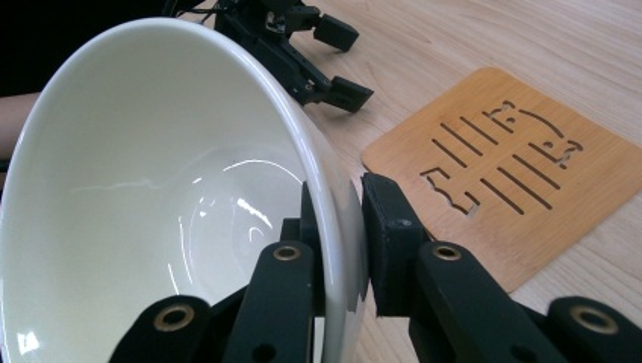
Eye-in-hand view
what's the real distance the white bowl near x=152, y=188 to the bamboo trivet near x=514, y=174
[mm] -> 229 mm
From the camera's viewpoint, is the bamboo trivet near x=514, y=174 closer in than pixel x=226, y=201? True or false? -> false
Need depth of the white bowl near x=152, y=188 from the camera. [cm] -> 18.0 cm
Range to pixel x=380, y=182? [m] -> 0.105 m
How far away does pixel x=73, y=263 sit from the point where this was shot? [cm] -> 16.8 cm
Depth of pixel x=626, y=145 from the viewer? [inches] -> 8.5 in
